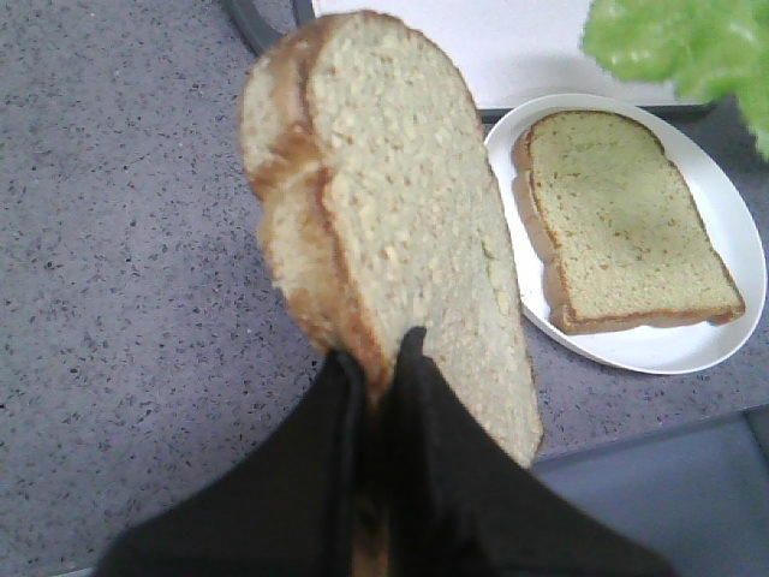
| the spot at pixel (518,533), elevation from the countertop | 8 in |
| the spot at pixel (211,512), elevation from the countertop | 8 in |
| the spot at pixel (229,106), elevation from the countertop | 0 in |
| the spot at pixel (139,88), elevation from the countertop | 0 in |
